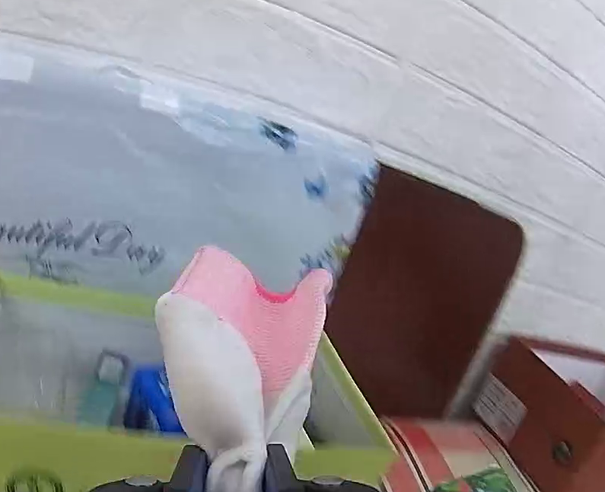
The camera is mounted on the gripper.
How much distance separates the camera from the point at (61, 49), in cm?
Approx. 36.3 centimetres.
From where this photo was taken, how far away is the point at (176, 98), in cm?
Approx. 39.4 centimetres.
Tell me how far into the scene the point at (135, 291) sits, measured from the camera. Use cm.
Approx. 42.6 centimetres.
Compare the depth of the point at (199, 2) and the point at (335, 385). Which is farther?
The point at (335, 385).
